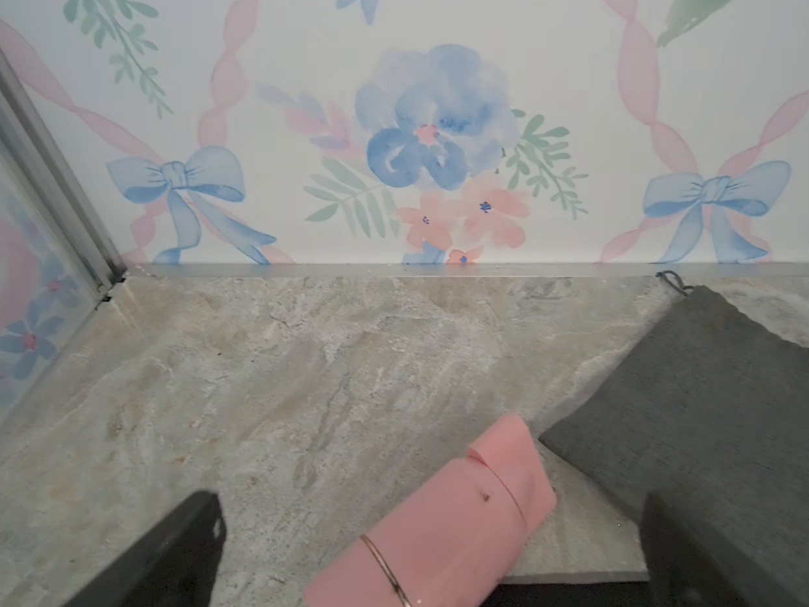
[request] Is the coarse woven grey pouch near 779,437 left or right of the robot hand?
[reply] Right
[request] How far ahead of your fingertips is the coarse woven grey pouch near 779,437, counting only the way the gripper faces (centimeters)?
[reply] 17.3 centimeters
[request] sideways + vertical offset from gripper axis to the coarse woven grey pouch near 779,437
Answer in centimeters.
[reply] Right 26.0 centimeters / down 17.2 centimeters
